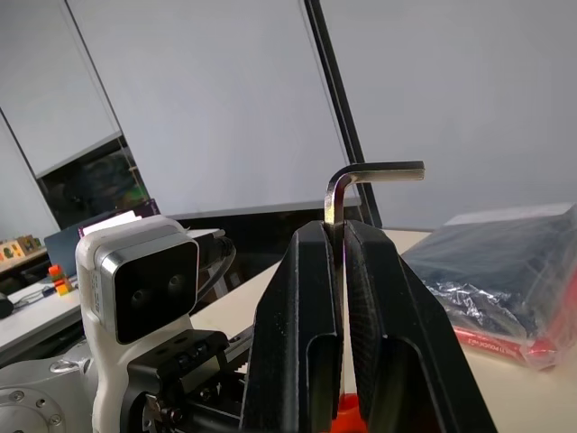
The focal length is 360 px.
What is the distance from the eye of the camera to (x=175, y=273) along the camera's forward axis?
156mm

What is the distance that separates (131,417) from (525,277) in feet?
1.105

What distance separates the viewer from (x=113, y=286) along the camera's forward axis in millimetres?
136

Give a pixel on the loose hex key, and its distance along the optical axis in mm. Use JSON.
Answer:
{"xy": [360, 171], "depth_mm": 100}

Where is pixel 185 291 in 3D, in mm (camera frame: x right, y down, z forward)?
(-45, 34, 161)

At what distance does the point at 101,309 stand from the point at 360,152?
0.817 metres

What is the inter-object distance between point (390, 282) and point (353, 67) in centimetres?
84.3

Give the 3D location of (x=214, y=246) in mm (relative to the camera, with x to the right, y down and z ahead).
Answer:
(-36, 16, 184)

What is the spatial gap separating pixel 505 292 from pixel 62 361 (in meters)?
0.349

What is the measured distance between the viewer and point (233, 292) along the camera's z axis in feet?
2.386

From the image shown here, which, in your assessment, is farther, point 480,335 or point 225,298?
point 225,298

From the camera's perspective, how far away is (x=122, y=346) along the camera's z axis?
0.150m

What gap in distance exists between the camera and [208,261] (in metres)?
0.180

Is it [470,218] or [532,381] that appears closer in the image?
[532,381]

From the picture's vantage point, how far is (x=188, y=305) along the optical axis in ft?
0.540

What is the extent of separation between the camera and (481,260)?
384mm

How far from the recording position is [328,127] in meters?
0.928

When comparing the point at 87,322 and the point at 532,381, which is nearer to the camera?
the point at 87,322
